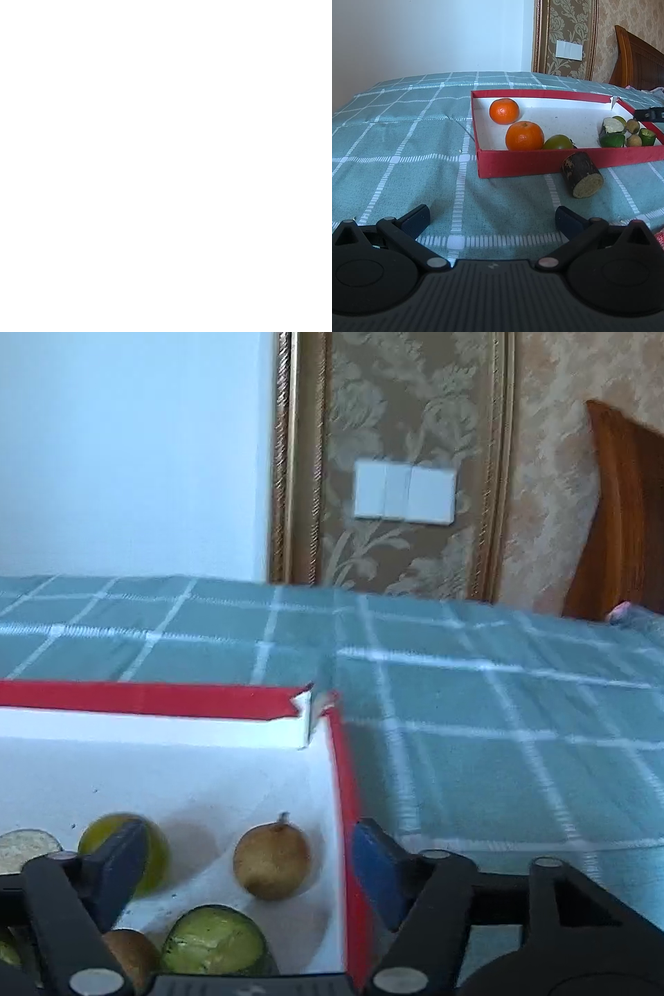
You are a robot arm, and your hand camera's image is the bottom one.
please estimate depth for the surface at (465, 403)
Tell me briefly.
It's about 75.0 cm away.

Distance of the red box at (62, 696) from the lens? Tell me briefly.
Approximately 24.8 cm.

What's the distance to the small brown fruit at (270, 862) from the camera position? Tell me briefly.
I'd say 17.3 cm.

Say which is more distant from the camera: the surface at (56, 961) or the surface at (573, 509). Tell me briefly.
The surface at (573, 509), it's more distant.

